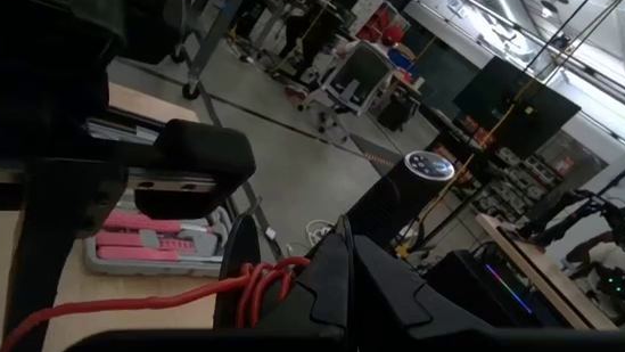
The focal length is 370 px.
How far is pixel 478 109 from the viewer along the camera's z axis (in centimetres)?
245.0

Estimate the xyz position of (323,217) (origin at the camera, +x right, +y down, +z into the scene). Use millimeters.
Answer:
(79, 284, 2540)

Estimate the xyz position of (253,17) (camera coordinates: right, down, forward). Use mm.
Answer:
(-641, -1713, 4042)

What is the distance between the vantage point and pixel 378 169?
13.441 feet

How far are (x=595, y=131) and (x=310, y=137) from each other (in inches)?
122.23

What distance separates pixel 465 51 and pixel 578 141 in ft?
6.062

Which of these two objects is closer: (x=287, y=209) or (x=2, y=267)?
(x=2, y=267)

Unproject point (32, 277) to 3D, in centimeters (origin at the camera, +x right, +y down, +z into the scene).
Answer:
(-9.2, 3.3, 11.9)

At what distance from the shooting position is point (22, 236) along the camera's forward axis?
0.394ft

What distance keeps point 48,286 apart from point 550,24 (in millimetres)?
5513

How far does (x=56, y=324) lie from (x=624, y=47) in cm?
527.9

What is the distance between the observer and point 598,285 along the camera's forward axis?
91.78 inches

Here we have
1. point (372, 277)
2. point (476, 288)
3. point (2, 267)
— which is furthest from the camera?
point (476, 288)

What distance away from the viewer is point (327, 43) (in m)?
4.134

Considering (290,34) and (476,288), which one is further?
(290,34)

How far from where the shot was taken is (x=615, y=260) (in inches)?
92.59

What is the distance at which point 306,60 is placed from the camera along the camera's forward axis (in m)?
4.232

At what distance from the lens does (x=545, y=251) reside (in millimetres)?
2522

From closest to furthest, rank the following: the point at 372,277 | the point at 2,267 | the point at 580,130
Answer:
the point at 372,277, the point at 2,267, the point at 580,130

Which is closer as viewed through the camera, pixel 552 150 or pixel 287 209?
pixel 287 209

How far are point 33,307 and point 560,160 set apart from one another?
4813 mm

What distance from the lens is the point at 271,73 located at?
413.8 cm

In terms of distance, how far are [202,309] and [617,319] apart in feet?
9.102
